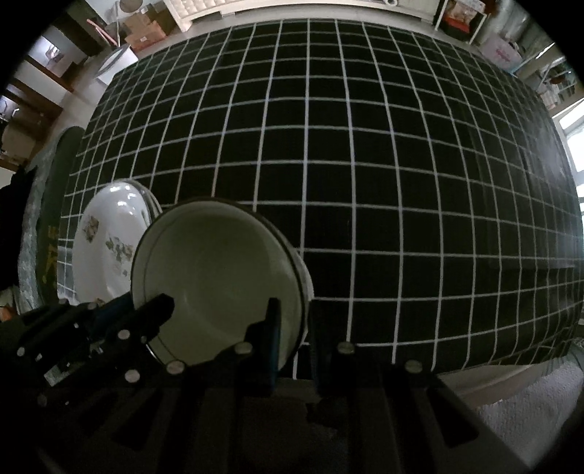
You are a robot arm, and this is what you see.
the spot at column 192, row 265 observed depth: 6.0 inches
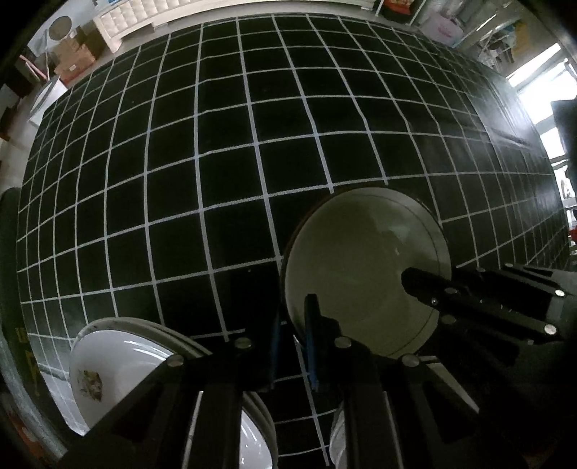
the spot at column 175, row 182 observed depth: 6.4 inches
